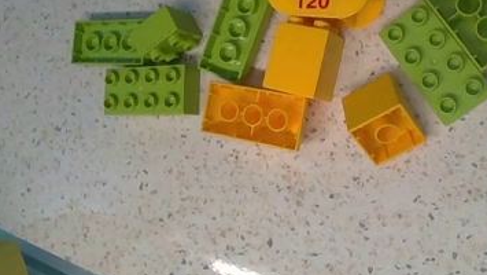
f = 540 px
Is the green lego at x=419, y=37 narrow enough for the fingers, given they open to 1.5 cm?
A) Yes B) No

B) No

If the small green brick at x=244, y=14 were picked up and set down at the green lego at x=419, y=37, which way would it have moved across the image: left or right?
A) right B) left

A) right

